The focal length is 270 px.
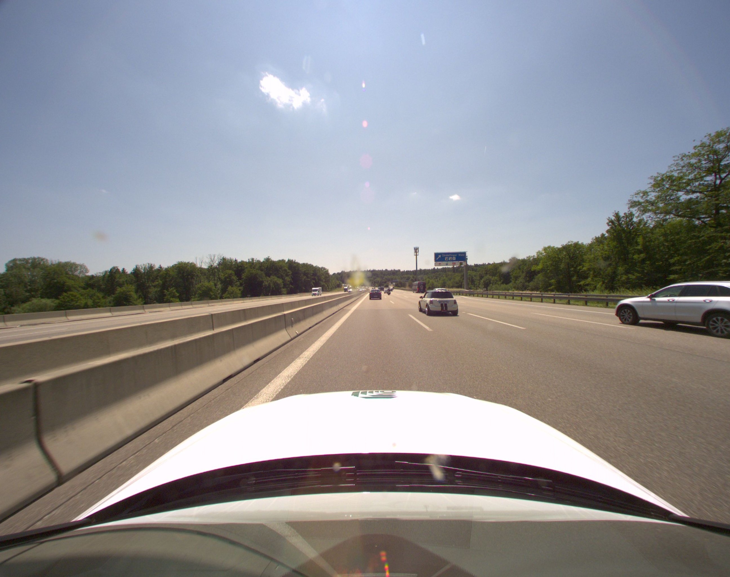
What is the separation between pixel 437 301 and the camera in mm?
13834

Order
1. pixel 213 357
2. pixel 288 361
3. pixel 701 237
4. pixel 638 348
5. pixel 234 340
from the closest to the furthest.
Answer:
pixel 213 357
pixel 234 340
pixel 288 361
pixel 638 348
pixel 701 237

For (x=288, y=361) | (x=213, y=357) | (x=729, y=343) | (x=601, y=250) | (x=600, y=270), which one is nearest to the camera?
(x=213, y=357)

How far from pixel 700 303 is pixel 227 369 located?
1328 centimetres

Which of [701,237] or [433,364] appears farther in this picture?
[701,237]

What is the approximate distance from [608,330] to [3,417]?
13.5 m

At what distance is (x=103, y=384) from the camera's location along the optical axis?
2.70m

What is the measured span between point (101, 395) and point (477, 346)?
7.06m

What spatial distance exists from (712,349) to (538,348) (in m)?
4.04

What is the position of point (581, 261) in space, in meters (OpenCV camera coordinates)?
(59.09, -7.13, 76.30)

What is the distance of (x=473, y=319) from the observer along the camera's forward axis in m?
13.3

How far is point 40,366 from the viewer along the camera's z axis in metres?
3.76

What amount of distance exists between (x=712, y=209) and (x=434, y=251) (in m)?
40.6

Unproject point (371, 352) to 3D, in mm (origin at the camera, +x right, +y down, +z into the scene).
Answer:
(43, 1555, 6610)

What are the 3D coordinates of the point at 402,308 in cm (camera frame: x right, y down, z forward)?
(251, 163, 2127)

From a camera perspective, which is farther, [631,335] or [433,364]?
[631,335]

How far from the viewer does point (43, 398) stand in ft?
7.34

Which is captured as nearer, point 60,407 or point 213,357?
point 60,407

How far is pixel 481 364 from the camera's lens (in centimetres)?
547

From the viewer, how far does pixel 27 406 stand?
2110 millimetres

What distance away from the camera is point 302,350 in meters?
6.97

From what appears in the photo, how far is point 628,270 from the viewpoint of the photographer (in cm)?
5602

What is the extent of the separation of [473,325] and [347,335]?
210 inches
